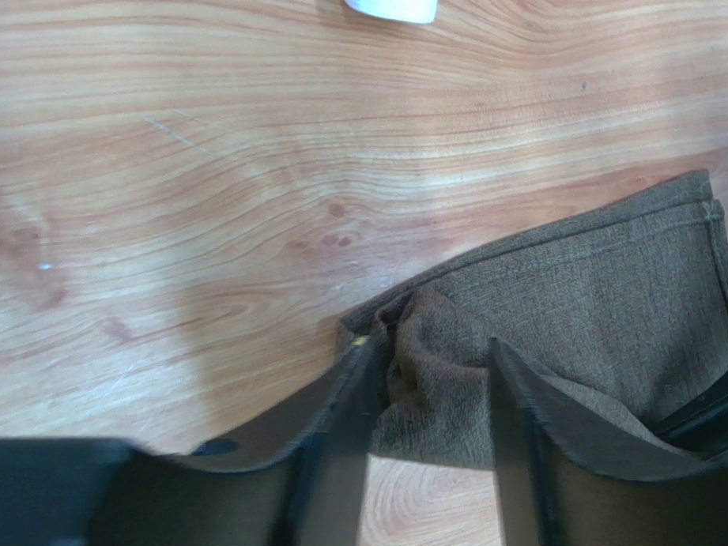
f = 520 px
For alignment with the cloth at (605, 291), the direction of travel is right.
The gripper's remaining advance to be level with the cloth is 6.6cm.
